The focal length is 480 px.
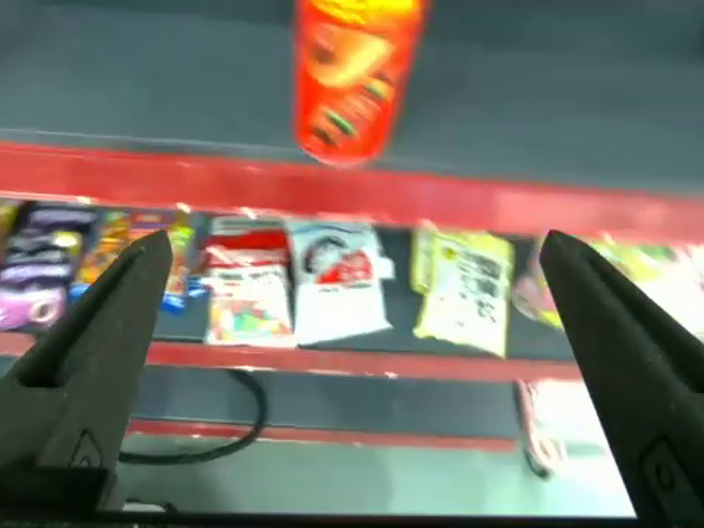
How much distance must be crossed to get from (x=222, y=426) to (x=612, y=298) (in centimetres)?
100.6

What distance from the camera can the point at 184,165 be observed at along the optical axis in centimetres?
31.6

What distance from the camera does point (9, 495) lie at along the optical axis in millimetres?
58

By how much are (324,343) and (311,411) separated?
0.405 meters

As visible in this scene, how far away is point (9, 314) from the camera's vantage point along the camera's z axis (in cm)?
63.9

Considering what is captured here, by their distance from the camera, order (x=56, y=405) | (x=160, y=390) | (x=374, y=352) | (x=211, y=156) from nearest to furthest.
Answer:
(x=56, y=405)
(x=211, y=156)
(x=374, y=352)
(x=160, y=390)

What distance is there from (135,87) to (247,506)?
3.107 ft

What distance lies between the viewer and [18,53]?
343 millimetres

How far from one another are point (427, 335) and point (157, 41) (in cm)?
51.5

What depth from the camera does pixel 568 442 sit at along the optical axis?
1.090 metres

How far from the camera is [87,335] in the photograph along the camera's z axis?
82 millimetres

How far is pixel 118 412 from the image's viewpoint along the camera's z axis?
3.53 inches

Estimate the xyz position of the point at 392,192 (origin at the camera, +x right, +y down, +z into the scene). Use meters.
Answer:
(0.026, -0.049, 0.341)

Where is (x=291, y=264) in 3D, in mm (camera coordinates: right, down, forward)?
(-92, 2, 705)

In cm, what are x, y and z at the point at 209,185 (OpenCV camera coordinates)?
(-10.0, -5.4, 32.7)

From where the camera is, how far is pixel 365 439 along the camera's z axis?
1.042 metres

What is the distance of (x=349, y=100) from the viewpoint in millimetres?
279

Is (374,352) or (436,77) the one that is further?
(374,352)

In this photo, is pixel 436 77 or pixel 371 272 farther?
pixel 371 272

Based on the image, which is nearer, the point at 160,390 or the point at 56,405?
the point at 56,405

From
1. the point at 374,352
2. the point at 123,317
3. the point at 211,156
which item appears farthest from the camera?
the point at 374,352

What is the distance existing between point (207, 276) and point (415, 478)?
71.0 centimetres
